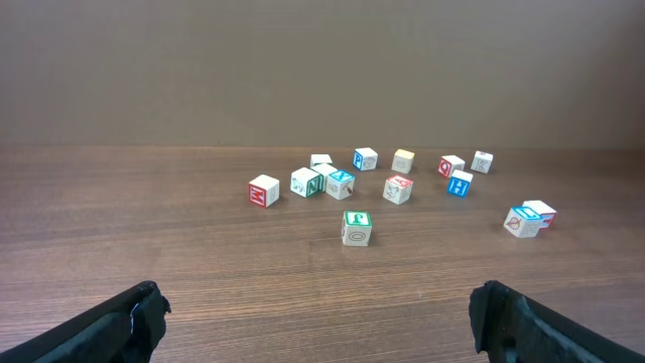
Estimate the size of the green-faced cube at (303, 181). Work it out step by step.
Physical span ≈ 4.8 cm
Endpoints: (292, 176), (321, 189)
Apparent span = √((321 - 292)² + (189 - 176)²) = 32 px
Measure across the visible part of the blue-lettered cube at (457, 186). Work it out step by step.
Physical span ≈ 4.0 cm
Endpoints: (455, 195), (463, 171)
Apparent span = √((463 - 455)² + (195 - 171)²) = 25 px
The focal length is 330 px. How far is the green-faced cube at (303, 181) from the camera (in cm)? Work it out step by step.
Depth = focal length · physical span / apparent span = 330 · 4.8 / 32 = 49.5 cm
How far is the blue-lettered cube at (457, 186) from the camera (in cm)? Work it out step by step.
Depth = focal length · physical span / apparent span = 330 · 4.0 / 25 = 52.8 cm
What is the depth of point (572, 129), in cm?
74.1
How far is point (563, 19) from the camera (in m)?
0.60
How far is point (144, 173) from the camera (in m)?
0.49
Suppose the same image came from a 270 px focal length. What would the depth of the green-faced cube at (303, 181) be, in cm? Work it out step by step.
Depth = focal length · physical span / apparent span = 270 · 4.8 / 32 = 40.5 cm
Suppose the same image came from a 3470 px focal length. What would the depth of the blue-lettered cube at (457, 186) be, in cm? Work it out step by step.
Depth = focal length · physical span / apparent span = 3470 · 4.0 / 25 = 555.2 cm
